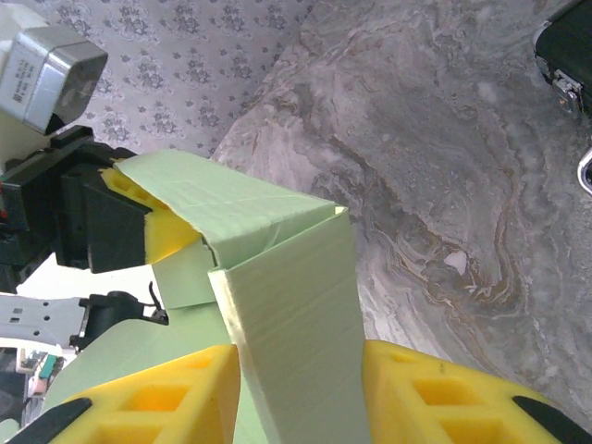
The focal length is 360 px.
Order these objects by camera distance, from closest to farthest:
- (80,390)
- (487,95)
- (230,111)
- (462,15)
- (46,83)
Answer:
(46,83) → (80,390) → (487,95) → (462,15) → (230,111)

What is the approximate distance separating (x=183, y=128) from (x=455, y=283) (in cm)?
58.8

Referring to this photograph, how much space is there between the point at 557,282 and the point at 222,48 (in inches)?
25.48

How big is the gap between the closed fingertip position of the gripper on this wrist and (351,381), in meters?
0.034

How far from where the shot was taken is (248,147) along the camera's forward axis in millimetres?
635

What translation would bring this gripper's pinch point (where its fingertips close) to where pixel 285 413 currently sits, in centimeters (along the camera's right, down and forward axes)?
(-0.4, 1.9, 0.8)

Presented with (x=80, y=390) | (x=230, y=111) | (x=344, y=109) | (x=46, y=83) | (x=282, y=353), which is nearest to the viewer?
(x=282, y=353)

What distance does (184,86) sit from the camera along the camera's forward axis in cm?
67.6

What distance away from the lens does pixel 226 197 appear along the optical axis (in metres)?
0.112

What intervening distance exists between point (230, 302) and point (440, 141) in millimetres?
352

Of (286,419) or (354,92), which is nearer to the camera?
(286,419)

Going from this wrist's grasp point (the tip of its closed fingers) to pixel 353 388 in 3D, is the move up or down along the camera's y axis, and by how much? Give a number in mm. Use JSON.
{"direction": "down", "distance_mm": 20}

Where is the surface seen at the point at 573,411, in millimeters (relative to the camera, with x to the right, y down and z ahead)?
(179, 123, 233)

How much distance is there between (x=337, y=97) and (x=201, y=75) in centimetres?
30.4

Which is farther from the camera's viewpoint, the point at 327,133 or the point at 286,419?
the point at 327,133

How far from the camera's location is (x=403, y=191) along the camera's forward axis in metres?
0.385

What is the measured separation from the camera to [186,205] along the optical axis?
10.8 centimetres

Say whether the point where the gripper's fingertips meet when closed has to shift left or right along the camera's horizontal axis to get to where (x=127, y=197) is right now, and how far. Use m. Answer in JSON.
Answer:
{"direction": "left", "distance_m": 0.094}

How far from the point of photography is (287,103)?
23.87 inches

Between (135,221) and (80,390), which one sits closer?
(135,221)

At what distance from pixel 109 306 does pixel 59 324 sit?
0.056 m

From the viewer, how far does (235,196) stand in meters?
0.112

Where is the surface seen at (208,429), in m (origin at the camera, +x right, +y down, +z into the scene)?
(-0.016, 0.038, 0.066)

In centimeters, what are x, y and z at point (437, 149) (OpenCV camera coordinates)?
(14.7, -7.7, 37.8)

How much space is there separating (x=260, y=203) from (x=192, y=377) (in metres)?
0.049

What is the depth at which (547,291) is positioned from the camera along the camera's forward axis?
266 mm

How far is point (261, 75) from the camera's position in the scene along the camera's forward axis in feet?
2.419
